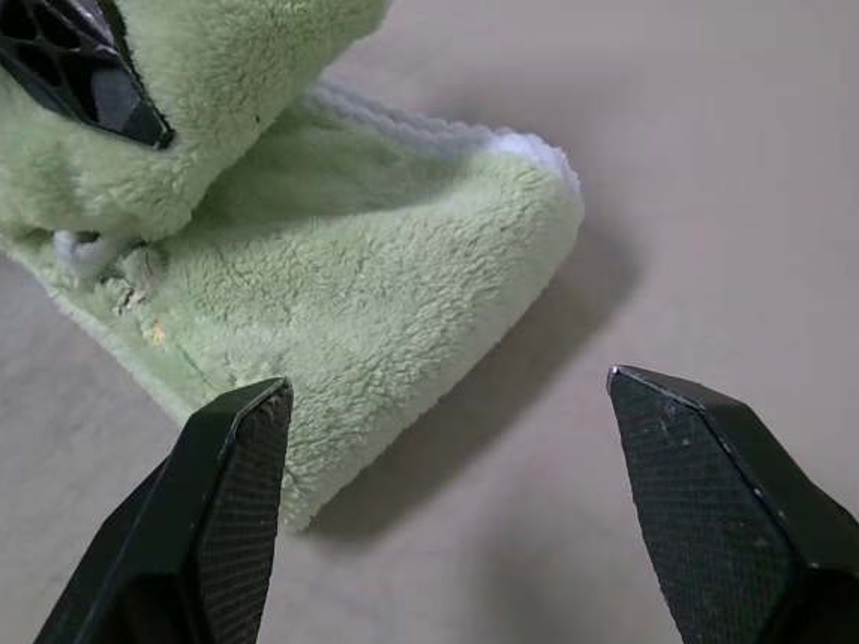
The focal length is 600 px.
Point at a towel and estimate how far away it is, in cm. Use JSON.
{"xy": [375, 253], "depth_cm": 15.0}
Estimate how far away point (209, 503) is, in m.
0.065
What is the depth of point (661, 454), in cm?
8.5
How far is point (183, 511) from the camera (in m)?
0.064
